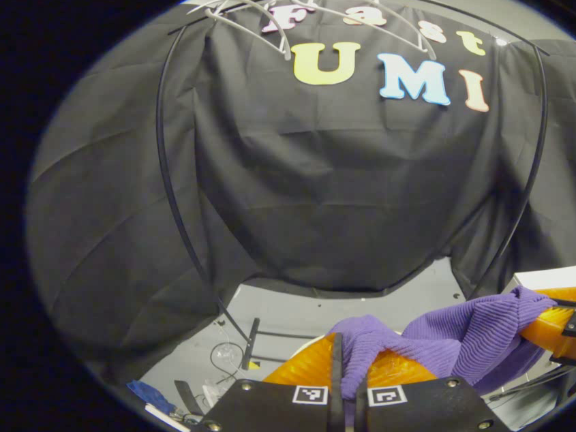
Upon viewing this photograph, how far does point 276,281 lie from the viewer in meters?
1.296

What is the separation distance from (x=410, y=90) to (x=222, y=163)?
929 millimetres

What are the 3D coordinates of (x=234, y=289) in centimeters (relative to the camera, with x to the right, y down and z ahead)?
(-36.8, 51.8, 130.5)

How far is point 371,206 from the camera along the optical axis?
916 millimetres

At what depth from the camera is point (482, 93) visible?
0.559m

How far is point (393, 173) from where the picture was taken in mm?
835

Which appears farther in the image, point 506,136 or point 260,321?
point 260,321

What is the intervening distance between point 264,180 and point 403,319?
1034 millimetres

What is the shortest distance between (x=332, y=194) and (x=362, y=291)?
0.682 meters

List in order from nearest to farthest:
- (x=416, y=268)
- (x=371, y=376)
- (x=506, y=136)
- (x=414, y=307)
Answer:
1. (x=371, y=376)
2. (x=506, y=136)
3. (x=414, y=307)
4. (x=416, y=268)

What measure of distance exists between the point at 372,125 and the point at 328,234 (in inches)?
23.71

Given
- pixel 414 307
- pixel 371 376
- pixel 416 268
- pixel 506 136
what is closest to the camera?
pixel 371 376

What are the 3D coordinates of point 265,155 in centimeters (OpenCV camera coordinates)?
(-11.0, -30.0, 93.3)

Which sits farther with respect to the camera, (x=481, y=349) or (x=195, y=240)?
(x=195, y=240)

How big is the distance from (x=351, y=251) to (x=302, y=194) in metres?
0.406

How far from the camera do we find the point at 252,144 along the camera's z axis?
925 mm

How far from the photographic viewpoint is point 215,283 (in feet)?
3.931

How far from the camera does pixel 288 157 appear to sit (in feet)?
2.995

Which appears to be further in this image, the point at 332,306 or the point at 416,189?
the point at 332,306

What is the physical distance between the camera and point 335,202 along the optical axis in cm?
94.6

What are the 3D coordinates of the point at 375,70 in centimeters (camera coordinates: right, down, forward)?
(31.3, -71.8, 67.9)

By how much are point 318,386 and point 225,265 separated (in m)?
1.248

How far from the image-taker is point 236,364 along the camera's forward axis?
0.853m
